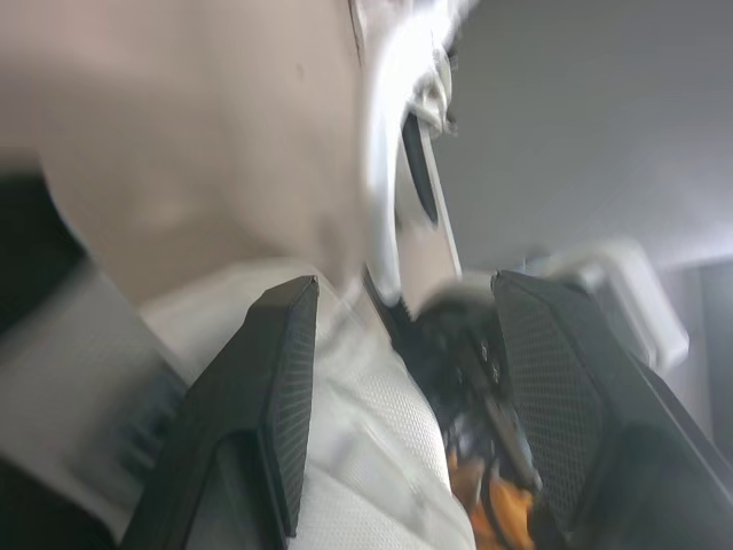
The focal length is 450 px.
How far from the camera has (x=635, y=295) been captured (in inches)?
5.83

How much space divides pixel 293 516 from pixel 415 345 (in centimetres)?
11.3

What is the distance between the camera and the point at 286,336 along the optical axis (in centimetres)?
7.3

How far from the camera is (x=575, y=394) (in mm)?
67

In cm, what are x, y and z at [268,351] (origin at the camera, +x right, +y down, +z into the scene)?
(-1.5, 1.1, 6.9)

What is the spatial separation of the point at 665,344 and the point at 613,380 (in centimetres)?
10.1

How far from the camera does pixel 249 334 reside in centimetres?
7.3

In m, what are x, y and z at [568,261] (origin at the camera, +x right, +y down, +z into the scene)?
(0.071, -0.005, 0.161)

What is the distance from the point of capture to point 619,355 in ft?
0.216

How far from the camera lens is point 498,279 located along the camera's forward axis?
0.345 ft

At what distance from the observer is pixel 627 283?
14.9cm

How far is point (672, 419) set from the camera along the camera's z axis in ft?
0.197

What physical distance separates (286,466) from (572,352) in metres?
0.046

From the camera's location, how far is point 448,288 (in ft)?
0.661

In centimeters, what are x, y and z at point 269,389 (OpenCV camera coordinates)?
(-1.4, 1.6, 6.4)
